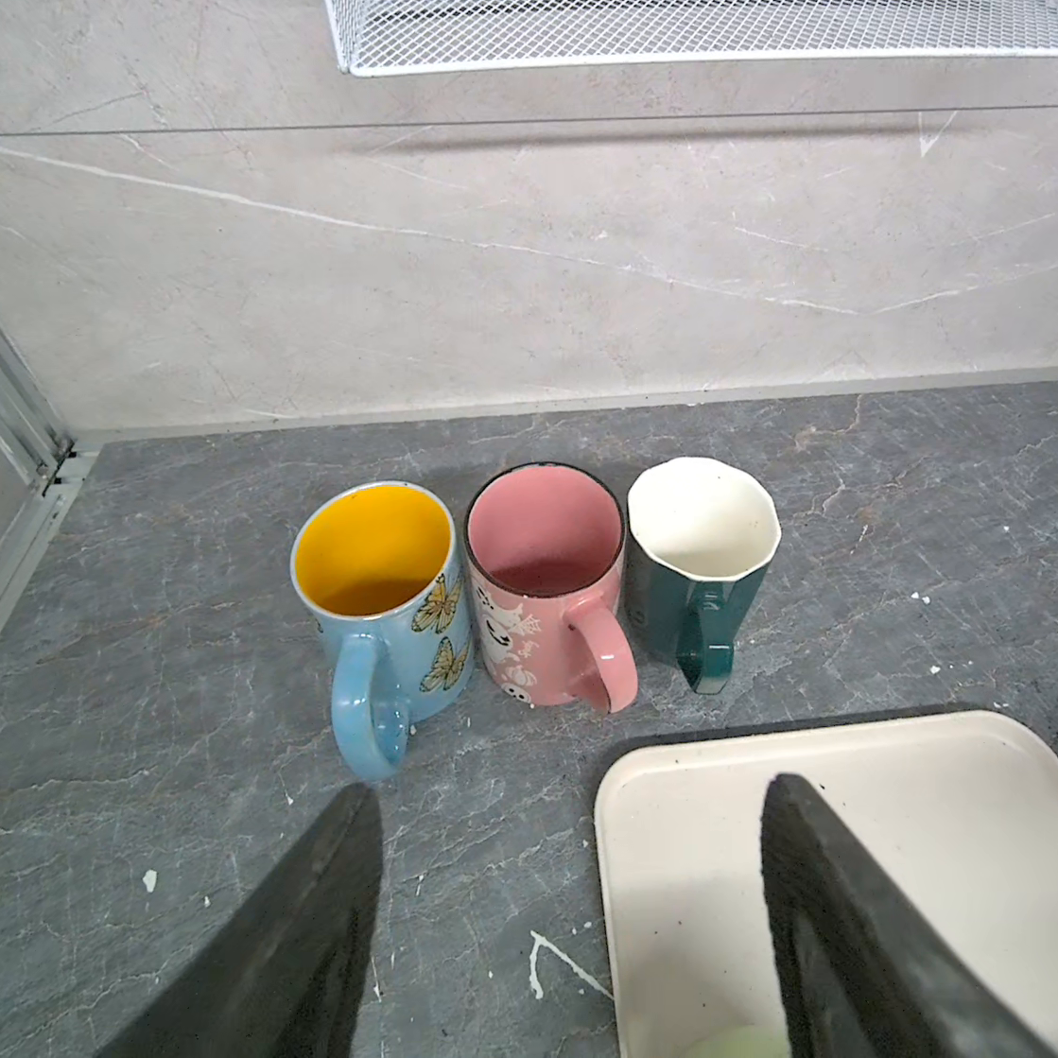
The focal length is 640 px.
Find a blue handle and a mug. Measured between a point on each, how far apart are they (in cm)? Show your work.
Blue handle: pixel (361, 705), depth: about 29.3 cm
Mug: pixel (374, 555), depth: about 37.9 cm
Offset in the image plane: about 5.7 cm
Depth offset = 37.9 - 29.3 = 8.6 cm
Straight-line distance = sqrt(offset in the image plane^2 + depth offset^2) = sqrt(5.7^2 + 8.6^2) = 10.3 cm
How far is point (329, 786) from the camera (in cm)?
36.2
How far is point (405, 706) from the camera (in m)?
0.358
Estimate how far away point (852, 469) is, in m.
0.537
